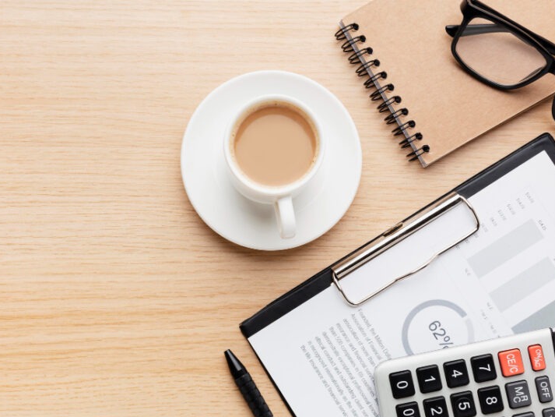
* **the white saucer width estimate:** 11 centimeters
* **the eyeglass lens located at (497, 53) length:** 6 centimeters
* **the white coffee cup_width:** 6 centimeters
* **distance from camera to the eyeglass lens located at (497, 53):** 56 centimeters
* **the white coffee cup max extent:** 8 centimeters
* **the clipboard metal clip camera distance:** 54 centimeters
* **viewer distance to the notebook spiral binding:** 55 centimeters
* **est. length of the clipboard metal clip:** 10 centimeters
